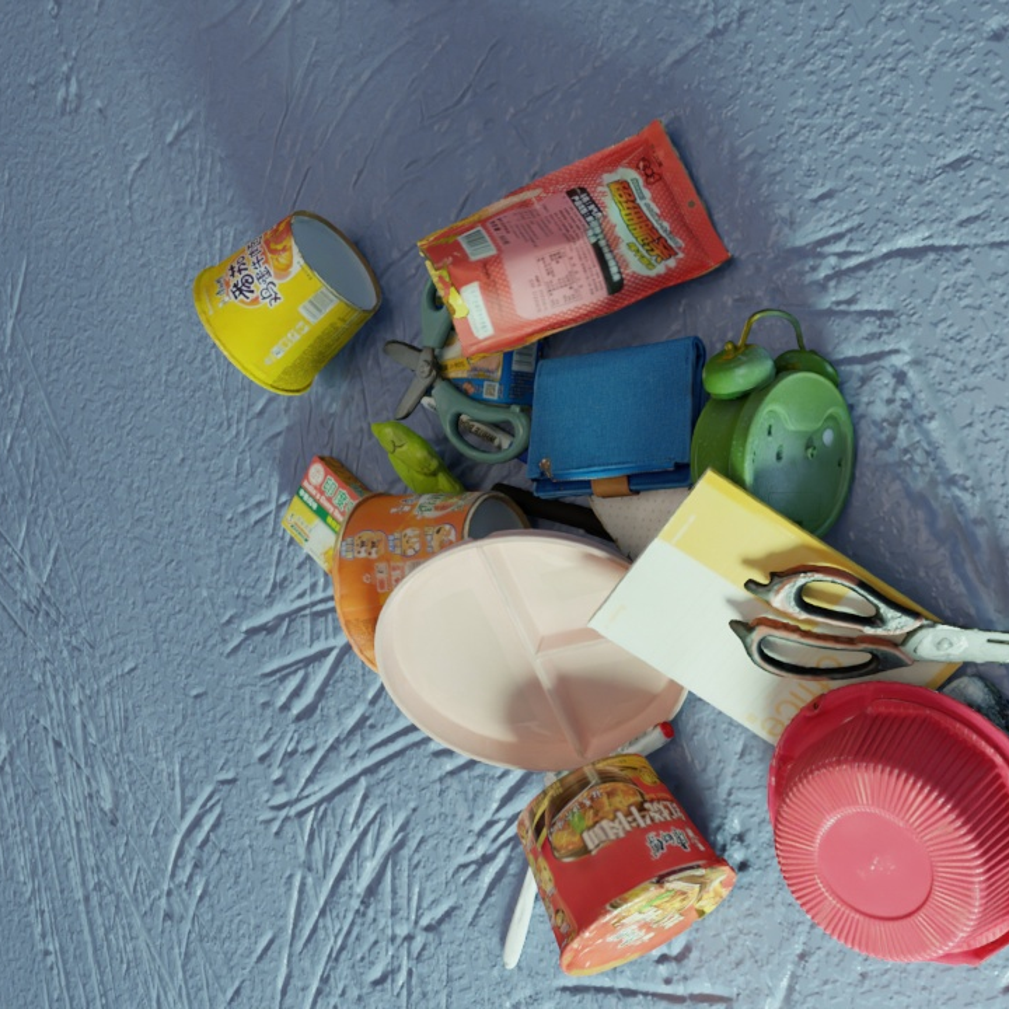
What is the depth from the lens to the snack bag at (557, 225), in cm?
93.9
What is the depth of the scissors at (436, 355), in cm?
99.8
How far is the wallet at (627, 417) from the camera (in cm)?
89.8
